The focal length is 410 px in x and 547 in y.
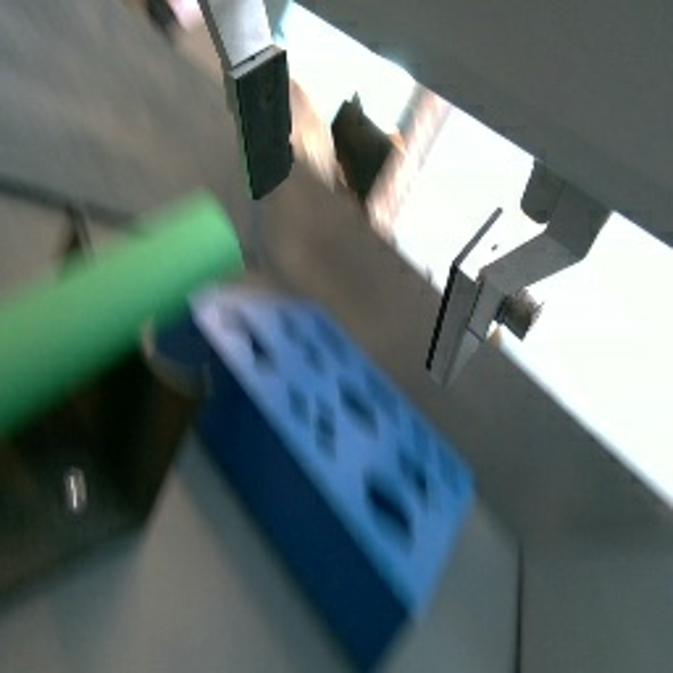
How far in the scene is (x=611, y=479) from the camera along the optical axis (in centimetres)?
48.3

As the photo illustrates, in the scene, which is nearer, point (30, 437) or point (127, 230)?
point (30, 437)

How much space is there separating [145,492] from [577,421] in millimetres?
499

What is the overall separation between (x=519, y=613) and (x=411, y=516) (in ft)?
0.666

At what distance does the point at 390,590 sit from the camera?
0.222m

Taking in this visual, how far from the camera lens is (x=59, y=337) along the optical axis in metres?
0.173

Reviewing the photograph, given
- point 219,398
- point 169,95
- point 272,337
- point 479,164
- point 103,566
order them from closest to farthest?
point 103,566 < point 219,398 < point 272,337 < point 169,95 < point 479,164

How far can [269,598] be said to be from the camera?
232mm

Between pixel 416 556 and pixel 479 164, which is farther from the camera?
pixel 479 164

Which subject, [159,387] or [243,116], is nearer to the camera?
[243,116]

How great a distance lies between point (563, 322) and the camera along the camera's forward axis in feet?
3.464

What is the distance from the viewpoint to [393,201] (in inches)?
26.57

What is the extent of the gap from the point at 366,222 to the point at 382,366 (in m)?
0.169

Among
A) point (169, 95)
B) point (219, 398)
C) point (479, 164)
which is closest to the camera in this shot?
point (219, 398)

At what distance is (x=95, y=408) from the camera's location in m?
0.220

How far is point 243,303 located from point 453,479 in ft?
0.755

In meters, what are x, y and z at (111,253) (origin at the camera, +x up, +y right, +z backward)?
(0.030, -0.106, -0.199)

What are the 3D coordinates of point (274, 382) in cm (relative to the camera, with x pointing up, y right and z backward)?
(-2.5, -3.9, -29.6)

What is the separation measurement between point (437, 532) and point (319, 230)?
1.437 ft

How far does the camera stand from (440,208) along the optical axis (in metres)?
0.688

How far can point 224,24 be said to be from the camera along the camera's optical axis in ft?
0.408

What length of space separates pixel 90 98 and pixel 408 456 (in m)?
0.423

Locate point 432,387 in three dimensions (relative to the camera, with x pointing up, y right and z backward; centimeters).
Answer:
(-5.4, 14.3, -56.7)
